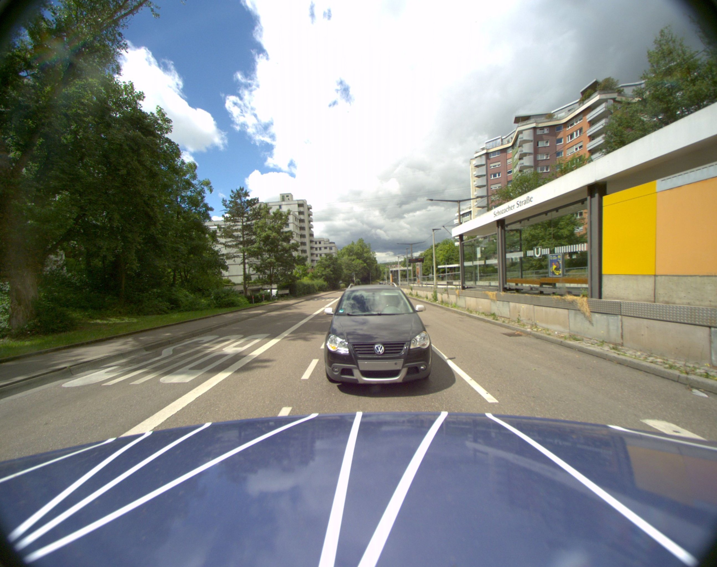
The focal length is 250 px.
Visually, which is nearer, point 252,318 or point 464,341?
point 464,341

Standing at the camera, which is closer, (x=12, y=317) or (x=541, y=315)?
(x=541, y=315)

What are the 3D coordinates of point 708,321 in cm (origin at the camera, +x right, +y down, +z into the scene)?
(487, 49, 352)

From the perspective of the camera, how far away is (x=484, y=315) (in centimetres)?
1002

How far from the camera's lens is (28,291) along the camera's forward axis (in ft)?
25.9

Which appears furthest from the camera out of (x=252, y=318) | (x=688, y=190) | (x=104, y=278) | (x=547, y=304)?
(x=104, y=278)

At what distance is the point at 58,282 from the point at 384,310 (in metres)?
21.8

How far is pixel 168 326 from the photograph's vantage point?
9826 mm

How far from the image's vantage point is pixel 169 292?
59.0 ft

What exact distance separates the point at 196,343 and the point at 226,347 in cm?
138

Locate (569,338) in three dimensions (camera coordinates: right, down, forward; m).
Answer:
(4.95, 1.22, 5.96)

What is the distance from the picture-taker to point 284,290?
2685 cm

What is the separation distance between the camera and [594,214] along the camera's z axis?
17.1 ft

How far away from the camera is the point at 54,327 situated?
816 cm

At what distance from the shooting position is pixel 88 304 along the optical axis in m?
12.9

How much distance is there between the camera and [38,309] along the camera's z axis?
8.10 meters

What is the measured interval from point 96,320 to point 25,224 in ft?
20.2

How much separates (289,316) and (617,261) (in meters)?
12.5

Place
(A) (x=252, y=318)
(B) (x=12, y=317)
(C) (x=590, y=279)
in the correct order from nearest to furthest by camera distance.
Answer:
(C) (x=590, y=279)
(B) (x=12, y=317)
(A) (x=252, y=318)

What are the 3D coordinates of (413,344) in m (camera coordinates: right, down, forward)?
(0.74, 0.80, 3.45)

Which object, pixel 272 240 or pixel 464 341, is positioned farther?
pixel 272 240

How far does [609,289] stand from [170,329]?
1319cm

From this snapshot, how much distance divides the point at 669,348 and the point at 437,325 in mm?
5643
